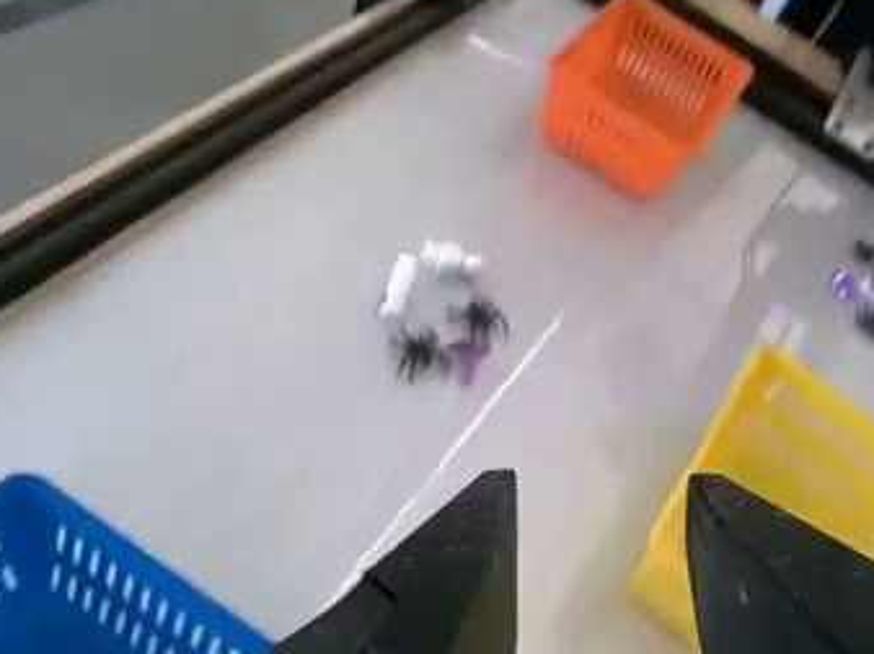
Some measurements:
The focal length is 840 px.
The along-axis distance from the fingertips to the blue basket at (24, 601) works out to six inches.
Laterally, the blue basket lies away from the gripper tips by seven inches to the left.
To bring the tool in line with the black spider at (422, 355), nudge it left.
